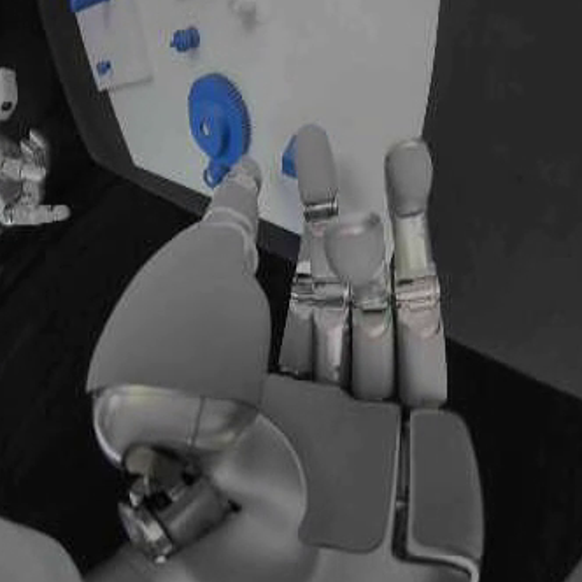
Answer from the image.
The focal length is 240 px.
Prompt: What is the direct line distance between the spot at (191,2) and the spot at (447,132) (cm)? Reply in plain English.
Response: Roughly 18.0 cm.

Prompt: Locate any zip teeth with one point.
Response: No zip teeth in view, so I can't say.

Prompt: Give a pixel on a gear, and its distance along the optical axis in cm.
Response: (218,135), 15.6 cm

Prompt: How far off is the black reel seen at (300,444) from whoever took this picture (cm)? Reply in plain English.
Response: I can't find the black reel in this picture.

